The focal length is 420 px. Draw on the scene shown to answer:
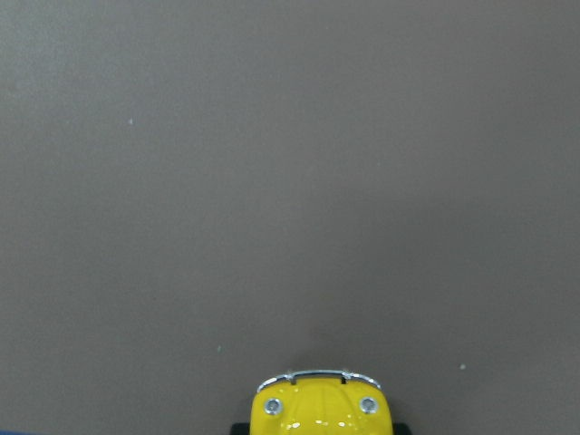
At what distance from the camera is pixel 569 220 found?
0.187m

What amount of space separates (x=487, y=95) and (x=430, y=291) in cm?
9.4

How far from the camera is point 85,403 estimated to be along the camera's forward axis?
16.6 centimetres

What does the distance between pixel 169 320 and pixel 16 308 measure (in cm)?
6.1

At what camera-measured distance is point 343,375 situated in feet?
0.553

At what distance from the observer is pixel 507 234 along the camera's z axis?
0.185 meters

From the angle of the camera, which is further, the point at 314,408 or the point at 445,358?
the point at 445,358

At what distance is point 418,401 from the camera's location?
173 mm

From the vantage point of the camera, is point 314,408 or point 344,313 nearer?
point 314,408

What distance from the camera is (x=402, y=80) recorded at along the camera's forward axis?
0.626 feet

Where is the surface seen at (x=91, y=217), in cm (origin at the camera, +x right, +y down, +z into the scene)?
(-8.3, -0.1, 17.6)

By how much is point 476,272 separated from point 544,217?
4.1cm

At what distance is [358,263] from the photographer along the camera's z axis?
17.8cm

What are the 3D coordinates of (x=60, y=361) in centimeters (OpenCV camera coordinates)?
(-9.2, 5.7, 16.8)

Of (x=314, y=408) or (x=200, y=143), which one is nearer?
(x=314, y=408)

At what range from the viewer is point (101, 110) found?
18.2 centimetres

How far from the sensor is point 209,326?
17.3 centimetres

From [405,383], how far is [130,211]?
135 mm

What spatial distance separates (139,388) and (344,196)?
0.378ft

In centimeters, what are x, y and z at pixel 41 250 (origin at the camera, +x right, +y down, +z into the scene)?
(-10.2, 1.3, 17.3)

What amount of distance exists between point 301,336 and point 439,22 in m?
0.156
